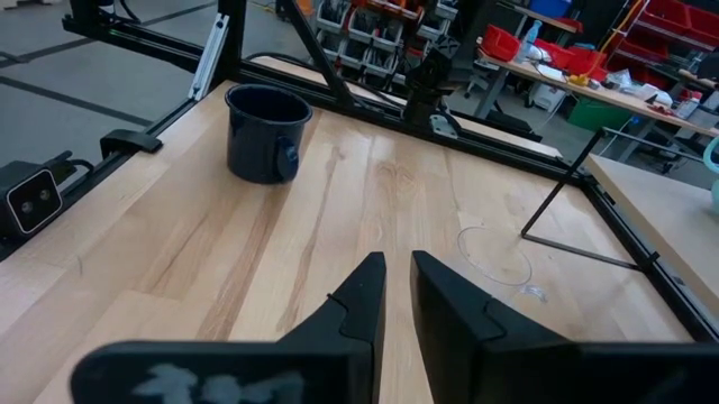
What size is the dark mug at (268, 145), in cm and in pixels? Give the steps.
Physical size ≈ 12.6 cm
Endpoints: (268, 85), (268, 183)
Apparent size = 183 - 85 = 98 px
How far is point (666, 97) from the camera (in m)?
2.479
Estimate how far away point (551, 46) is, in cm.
229.5
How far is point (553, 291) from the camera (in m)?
0.445
